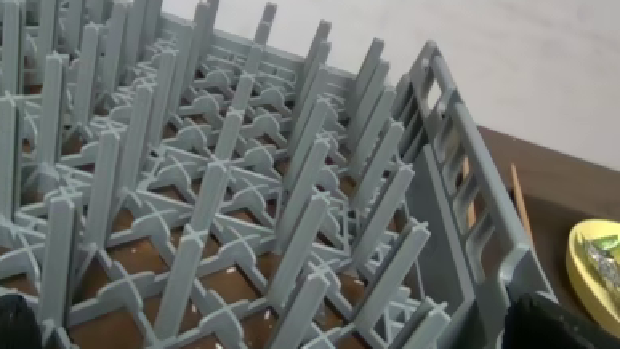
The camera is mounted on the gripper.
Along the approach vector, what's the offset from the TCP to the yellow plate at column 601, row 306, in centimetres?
21.3 centimetres.
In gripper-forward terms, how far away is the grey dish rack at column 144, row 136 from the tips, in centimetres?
About 21.2 centimetres along the axis.
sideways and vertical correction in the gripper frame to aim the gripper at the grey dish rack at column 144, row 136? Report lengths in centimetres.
Move the gripper 7.2 centimetres left and 6.5 centimetres down.
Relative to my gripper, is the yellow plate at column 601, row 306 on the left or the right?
Right, as far as I can tell.
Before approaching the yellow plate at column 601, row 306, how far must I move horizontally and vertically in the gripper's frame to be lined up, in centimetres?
The in-plane displacement from the gripper axis to the yellow plate at column 601, row 306 amounts to 24.5 centimetres right and 20.2 centimetres down.
